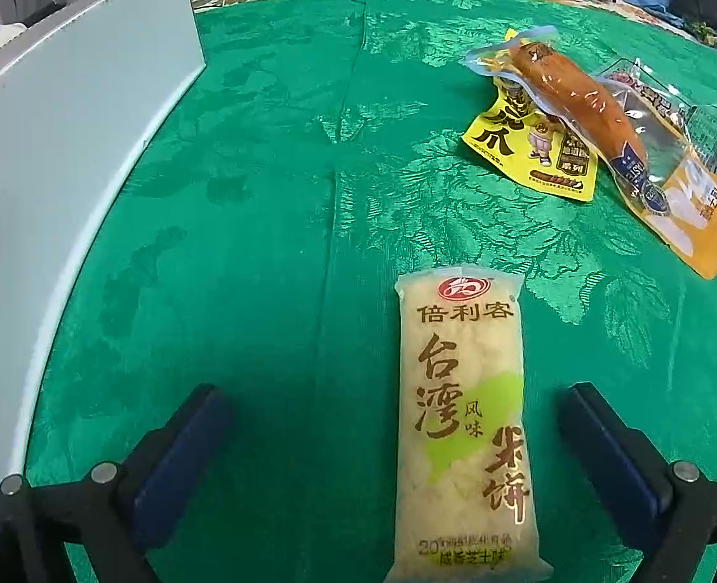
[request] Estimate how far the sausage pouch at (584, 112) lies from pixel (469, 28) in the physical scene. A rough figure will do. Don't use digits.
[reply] eighteen centimetres
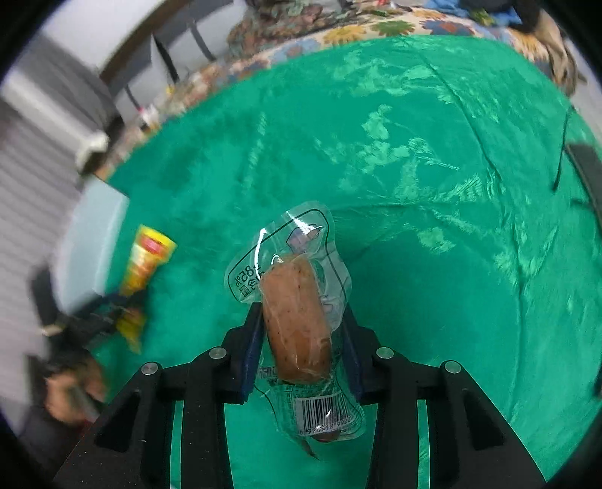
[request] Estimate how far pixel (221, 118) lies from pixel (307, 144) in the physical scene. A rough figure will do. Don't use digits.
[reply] twenty centimetres
